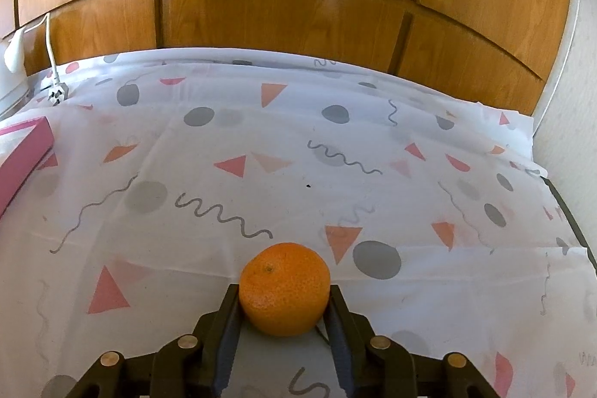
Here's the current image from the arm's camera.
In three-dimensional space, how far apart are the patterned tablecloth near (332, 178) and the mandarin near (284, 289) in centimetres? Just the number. 12.0
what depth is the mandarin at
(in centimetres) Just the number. 9.7
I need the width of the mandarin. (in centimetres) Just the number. 3.7
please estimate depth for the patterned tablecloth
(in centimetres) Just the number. 19.5
